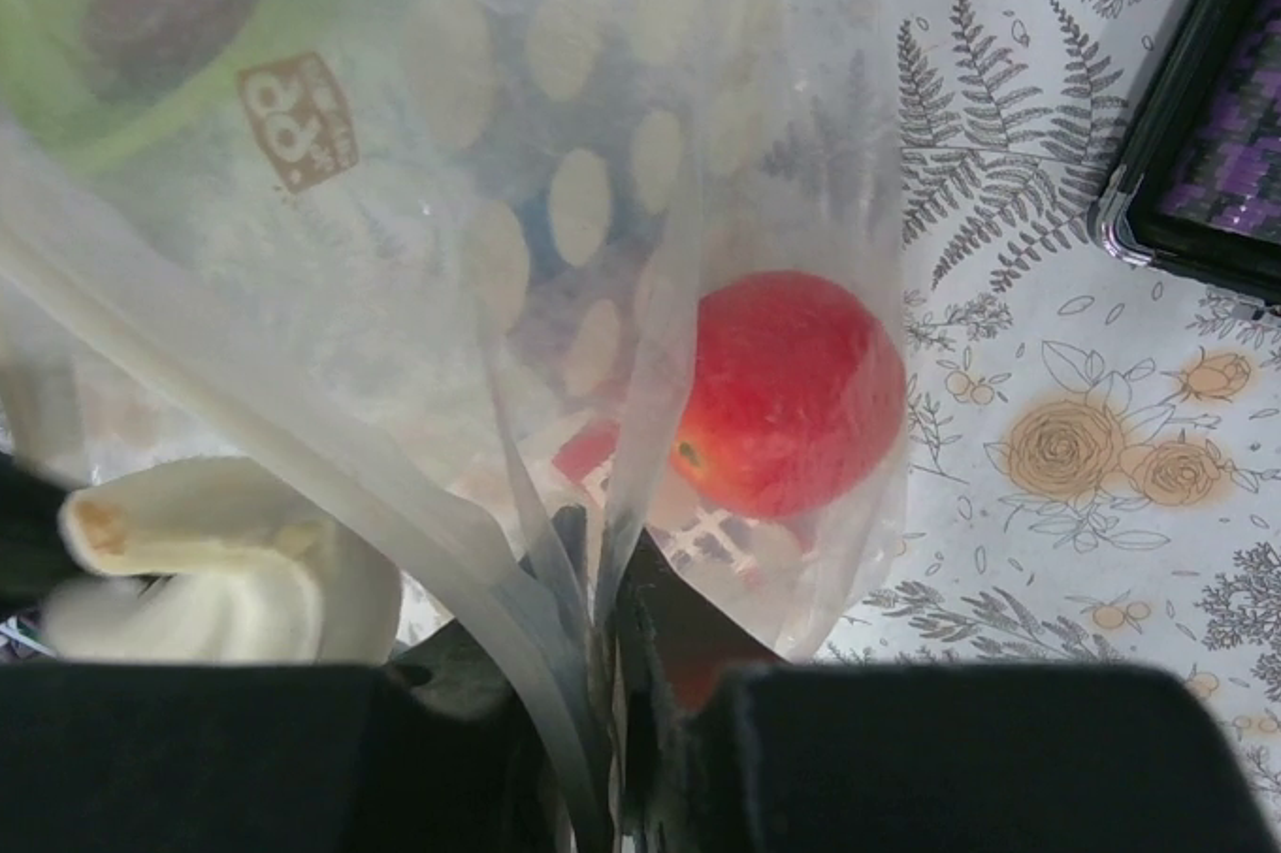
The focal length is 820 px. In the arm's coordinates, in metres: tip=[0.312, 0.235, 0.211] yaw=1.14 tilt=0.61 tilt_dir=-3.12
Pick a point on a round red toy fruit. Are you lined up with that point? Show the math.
Round red toy fruit: at (782, 396)
Where the gripper would land if it went straight down: (746, 305)
Gap right in the picture ≈ 0.023 m
Gap up in the picture ≈ -0.008 m
Picture right, in the arm's axes = (cos(yaw), sin(yaw)) = (cos(1.14), sin(1.14)) = (0.418, 0.909)
Picture up, in the arm's axes = (-sin(yaw), cos(yaw)) = (-0.909, 0.418)
Move = gap right * picture right + gap up * picture up = 0.023 * (0.418, 0.909) + (-0.008) * (-0.909, 0.418) = (0.017, 0.018) m
New position = tip + move = (0.312, 0.235) + (0.017, 0.018) = (0.329, 0.253) m
Distance to move = sqrt(0.017^2 + 0.018^2) = 0.025 m
Lined up (within 0.02 m)? 0.025 >= 0.02, so no
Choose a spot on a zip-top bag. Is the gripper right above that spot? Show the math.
Zip-top bag: at (584, 241)
Where the gripper would land if it went straight down: (746, 305)
Gap right in the picture ≈ -0.060 m
Gap up in the picture ≈ 0.027 m
Picture right, in the arm's axes = (cos(yaw), sin(yaw)) = (cos(1.14), sin(1.14)) = (0.418, 0.909)
Picture up, in the arm's axes = (-sin(yaw), cos(yaw)) = (-0.909, 0.418)
Move = gap right * picture right + gap up * picture up = -0.060 * (0.418, 0.909) + 0.027 * (-0.909, 0.418) = (-0.050, -0.043) m
New position = tip + move = (0.312, 0.235) + (-0.050, -0.043) = (0.262, 0.192) m
Distance to move = sqrt((-0.050)^2 + (-0.043)^2) = 0.066 m
Lined up (within 0.02 m)? 0.066 >= 0.02, so no
